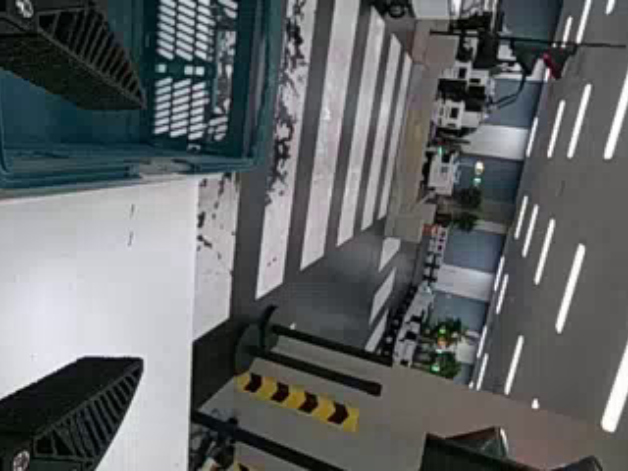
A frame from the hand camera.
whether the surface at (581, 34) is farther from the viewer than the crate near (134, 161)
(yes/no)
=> Yes
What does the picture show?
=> A sideways view past black gripper fingers of a teal plastic crate on a white surface, in a large indoor space with white floor stripes, desks, plants and ceiling lights.
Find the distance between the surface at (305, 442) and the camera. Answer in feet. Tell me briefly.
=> 8.5 ft, roughly.
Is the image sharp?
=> No, it's somewhat blurry.
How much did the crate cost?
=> Can't tell from the photo.
